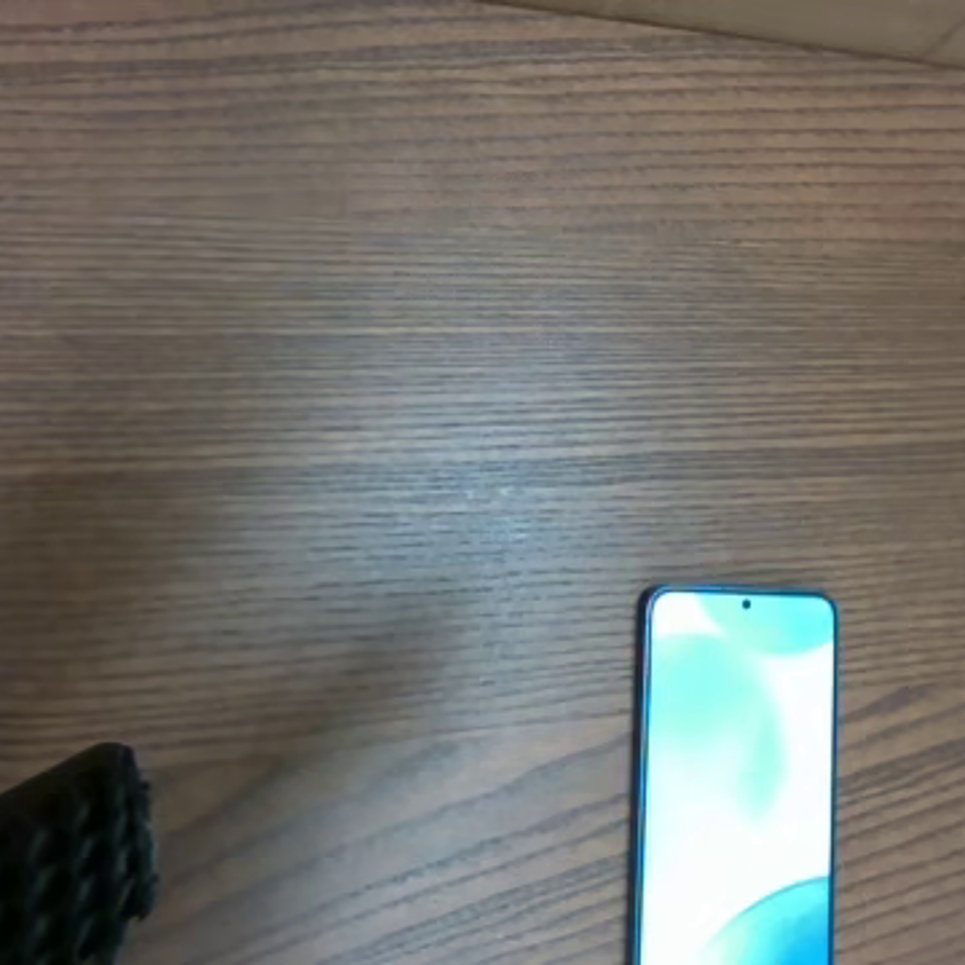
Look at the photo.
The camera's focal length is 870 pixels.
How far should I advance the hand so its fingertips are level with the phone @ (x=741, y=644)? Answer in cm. 18
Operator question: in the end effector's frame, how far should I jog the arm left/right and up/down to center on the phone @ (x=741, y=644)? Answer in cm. 6 right / 11 down
